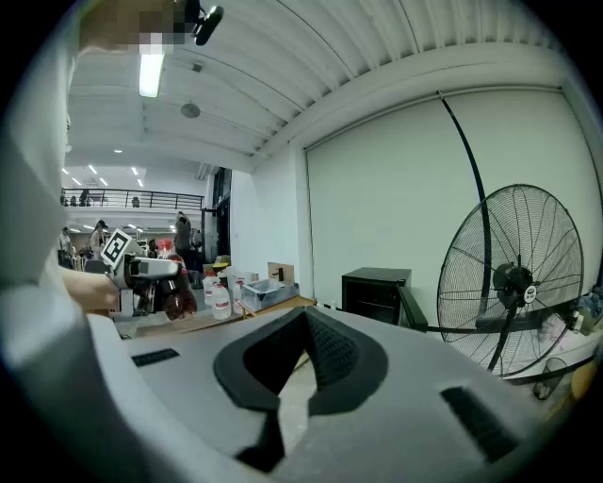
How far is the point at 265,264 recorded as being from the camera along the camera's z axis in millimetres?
2199

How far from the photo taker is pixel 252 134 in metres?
1.809

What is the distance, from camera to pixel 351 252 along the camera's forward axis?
1436mm

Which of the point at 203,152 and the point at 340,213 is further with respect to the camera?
the point at 203,152

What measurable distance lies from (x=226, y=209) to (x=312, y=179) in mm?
3994

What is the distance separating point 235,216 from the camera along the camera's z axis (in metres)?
3.127

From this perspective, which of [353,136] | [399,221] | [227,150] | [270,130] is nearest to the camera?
[399,221]

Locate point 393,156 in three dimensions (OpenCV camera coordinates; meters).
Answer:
(0.848, -0.788, 1.090)

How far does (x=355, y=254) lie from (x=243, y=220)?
2.295 m

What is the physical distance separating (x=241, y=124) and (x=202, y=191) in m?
6.459

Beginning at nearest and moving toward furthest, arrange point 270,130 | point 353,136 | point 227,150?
point 353,136 → point 270,130 → point 227,150

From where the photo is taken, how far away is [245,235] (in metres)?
2.703

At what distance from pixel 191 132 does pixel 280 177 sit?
5.001ft

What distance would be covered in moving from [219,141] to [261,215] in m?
1.420

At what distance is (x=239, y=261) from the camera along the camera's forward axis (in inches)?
115.30

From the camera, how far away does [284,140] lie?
178.4 centimetres

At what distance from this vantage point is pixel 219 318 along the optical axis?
6.038ft

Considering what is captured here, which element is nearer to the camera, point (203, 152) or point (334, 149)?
point (334, 149)

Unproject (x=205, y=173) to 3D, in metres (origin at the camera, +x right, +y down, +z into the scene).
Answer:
(-4.814, -3.312, 5.851)

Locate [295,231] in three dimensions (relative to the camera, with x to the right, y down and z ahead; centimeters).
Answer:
(-9.4, -10.1, 170.5)

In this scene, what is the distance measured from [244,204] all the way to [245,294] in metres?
1.910

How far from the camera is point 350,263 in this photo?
1451 millimetres

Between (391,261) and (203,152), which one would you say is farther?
(203,152)
